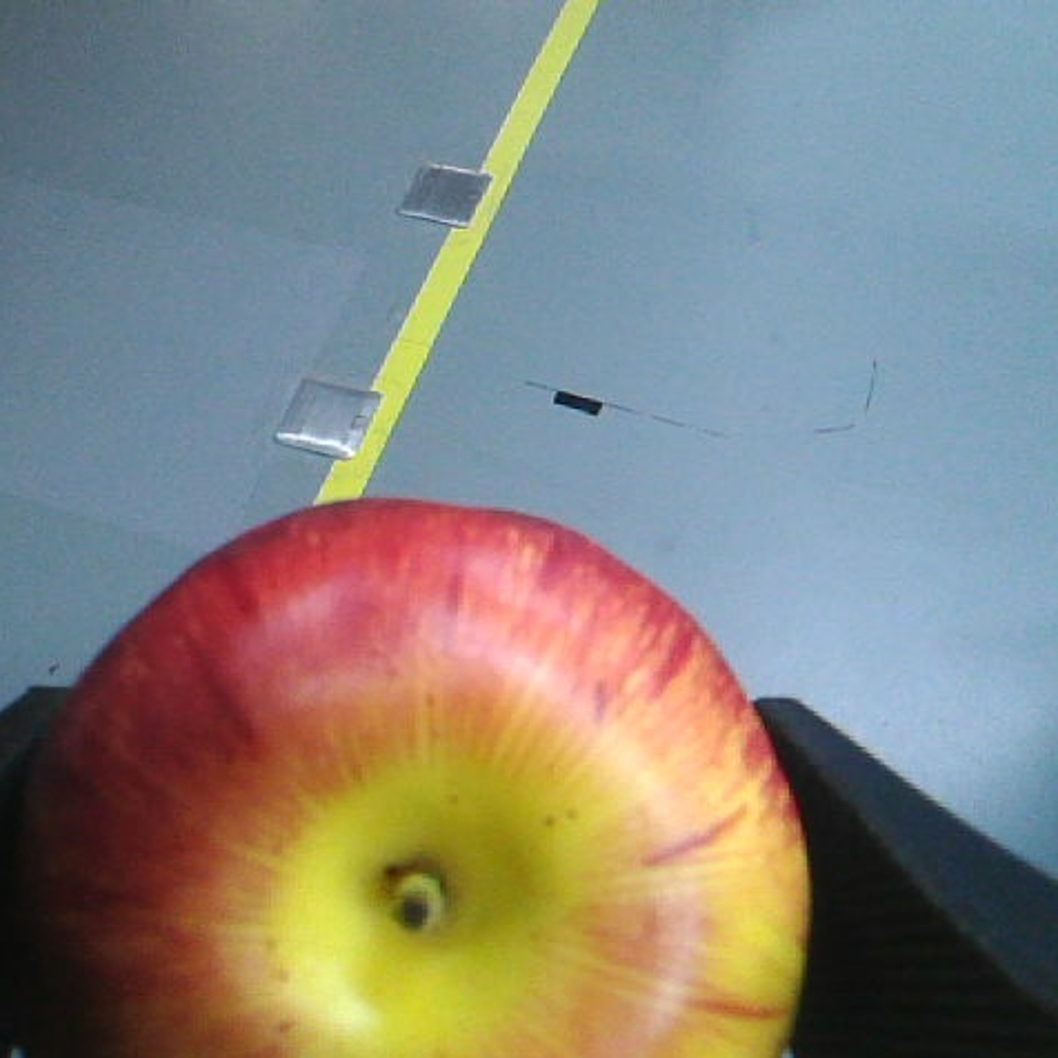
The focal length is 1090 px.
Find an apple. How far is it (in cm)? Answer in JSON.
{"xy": [414, 790], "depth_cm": 9.0}
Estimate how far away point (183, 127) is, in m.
1.82
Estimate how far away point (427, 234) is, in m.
1.62
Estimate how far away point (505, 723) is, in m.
0.09
